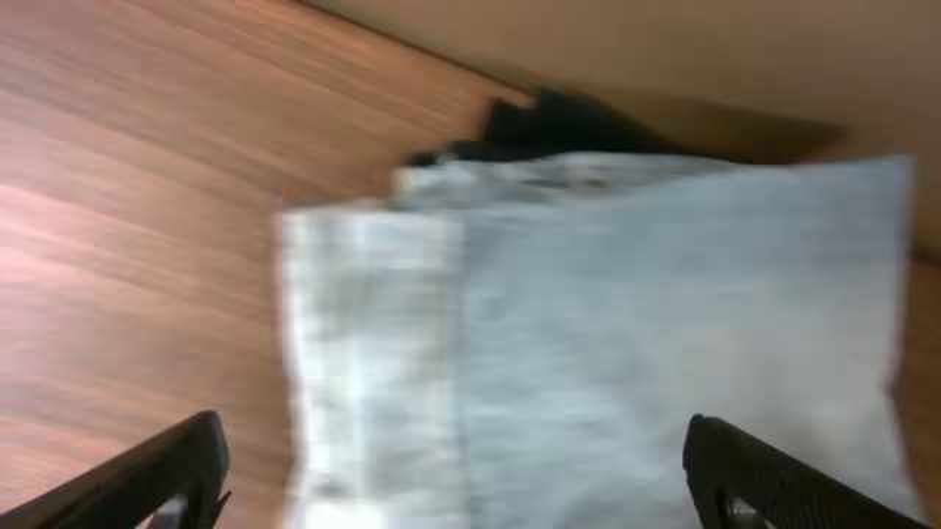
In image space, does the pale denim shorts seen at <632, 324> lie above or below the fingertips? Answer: above
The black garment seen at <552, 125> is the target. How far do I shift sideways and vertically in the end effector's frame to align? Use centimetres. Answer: right 4.4 and up 3.3
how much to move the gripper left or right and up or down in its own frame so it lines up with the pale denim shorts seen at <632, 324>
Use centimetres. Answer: right 7.2 and down 3.8
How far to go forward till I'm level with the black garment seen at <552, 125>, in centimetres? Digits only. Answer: 18.7
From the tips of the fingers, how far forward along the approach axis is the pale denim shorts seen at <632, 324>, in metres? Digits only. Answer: 0.105
